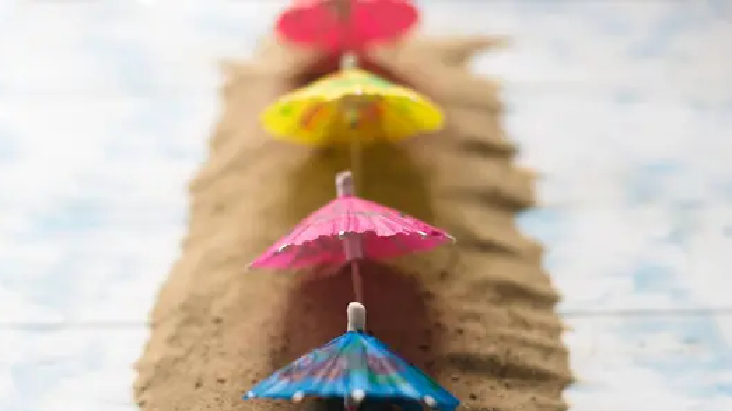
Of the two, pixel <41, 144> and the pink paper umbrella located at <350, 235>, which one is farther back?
Pixel <41, 144>
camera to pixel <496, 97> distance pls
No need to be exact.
71cm
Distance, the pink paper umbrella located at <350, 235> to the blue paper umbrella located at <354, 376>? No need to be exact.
8cm
